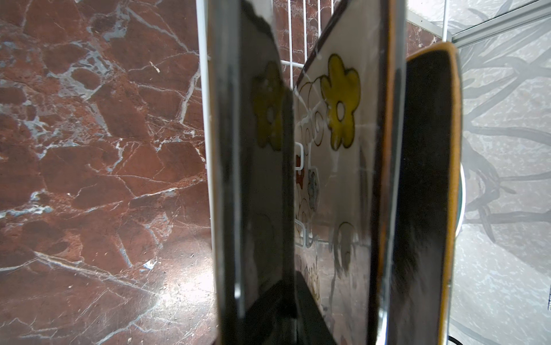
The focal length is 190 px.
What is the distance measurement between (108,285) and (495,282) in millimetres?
894

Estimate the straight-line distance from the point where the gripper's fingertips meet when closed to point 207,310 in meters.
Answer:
0.219

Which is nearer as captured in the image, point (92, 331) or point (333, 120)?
point (333, 120)

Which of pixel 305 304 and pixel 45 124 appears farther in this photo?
pixel 45 124

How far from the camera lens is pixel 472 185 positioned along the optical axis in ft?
1.885

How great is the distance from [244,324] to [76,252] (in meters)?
0.224

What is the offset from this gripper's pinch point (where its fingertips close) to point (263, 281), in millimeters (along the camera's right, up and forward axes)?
(-3, 14, -25)

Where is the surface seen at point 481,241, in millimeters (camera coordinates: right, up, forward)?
(609, -191, 568)

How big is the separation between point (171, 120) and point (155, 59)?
2.37 inches

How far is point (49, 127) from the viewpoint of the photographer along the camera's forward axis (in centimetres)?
17.2

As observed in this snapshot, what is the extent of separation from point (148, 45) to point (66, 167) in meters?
0.136

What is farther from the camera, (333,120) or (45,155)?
(45,155)

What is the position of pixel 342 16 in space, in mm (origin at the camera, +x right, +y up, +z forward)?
(28, 60, 79)

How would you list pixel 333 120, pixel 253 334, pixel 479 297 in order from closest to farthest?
1. pixel 253 334
2. pixel 333 120
3. pixel 479 297

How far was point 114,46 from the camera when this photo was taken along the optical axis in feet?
0.619

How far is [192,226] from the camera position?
0.237 meters

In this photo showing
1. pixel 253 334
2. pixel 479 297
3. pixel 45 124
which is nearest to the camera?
pixel 253 334

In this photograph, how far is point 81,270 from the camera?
0.190 meters

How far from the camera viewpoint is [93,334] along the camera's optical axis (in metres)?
0.199

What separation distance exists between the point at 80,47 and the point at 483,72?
2.796 ft

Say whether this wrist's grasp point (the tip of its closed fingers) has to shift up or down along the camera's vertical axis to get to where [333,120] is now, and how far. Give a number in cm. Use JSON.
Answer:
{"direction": "up", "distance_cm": 7.7}

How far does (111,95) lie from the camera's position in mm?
191

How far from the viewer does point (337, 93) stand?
9.6 cm

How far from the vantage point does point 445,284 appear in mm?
95

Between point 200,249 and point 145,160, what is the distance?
118mm

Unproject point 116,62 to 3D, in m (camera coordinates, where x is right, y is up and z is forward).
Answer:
(-0.156, 0.101, 0.191)

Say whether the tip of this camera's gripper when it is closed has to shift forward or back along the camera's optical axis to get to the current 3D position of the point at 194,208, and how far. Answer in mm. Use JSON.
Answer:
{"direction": "forward", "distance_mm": 142}
